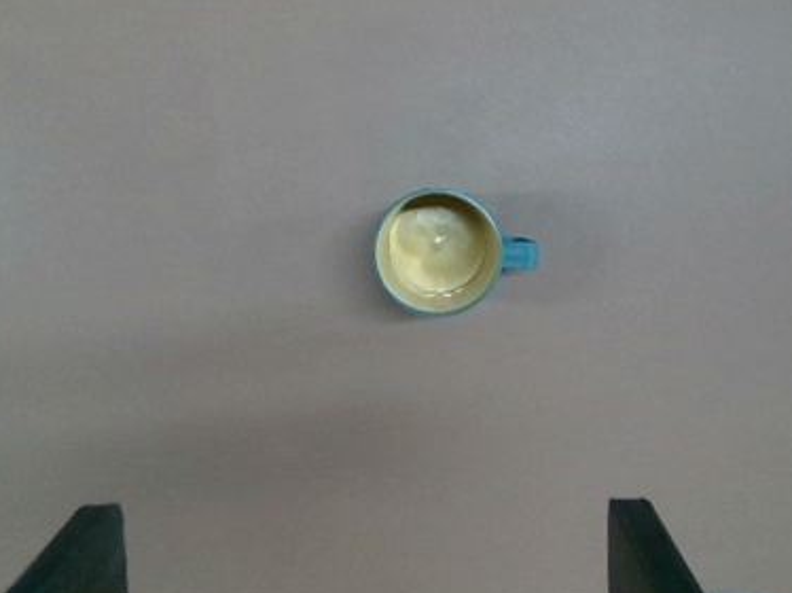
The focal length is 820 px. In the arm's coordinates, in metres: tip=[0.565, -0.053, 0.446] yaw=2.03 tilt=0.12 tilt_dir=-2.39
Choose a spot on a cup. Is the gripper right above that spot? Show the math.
Cup: pixel (443, 250)
Spot straight below the gripper: (424, 300)
Offset right in the image ≈ 0.014 m
Offset up in the image ≈ 0.034 m
Image right, in the arm's axes = (cos(yaw), sin(yaw)) = (cos(2.03), sin(2.03)) = (-0.443, 0.896)
Image up, in the arm's axes = (-sin(yaw), cos(yaw)) = (-0.896, -0.443)
Move = offset right · image right + offset up · image up = 0.014 · (-0.443, 0.896) + 0.034 · (-0.896, -0.443) = (-0.037, -0.003) m
Goal = tip + move = (0.565, -0.053) + (-0.037, -0.003) = (0.528, -0.056) m
Length of the move = √((-0.037)² + (-0.003)²) = 0.037 m
Lined up (within 0.02 m)? 0.037 ≥ 0.02, so no
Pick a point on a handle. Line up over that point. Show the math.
Handle: pixel (517, 250)
Spot straight below the gripper: (424, 300)
Offset right in the image ≈ 0.066 m
Offset up in the image ≈ 0.035 m
Image right, in the arm's axes = (cos(yaw), sin(yaw)) = (cos(2.03), sin(2.03)) = (-0.443, 0.896)
Image up, in the arm's axes = (-sin(yaw), cos(yaw)) = (-0.896, -0.443)
Move = offset right · image right + offset up · image up = 0.066 · (-0.443, 0.896) + 0.035 · (-0.896, -0.443) = (-0.061, 0.044) m
Goal = tip + move = (0.565, -0.053) + (-0.061, 0.044) = (0.504, -0.009) m
Length of the move = √((-0.061)² + 0.044²) = 0.075 m
Lined up already (within 0.02 m)? 0.075 ≥ 0.02, so no
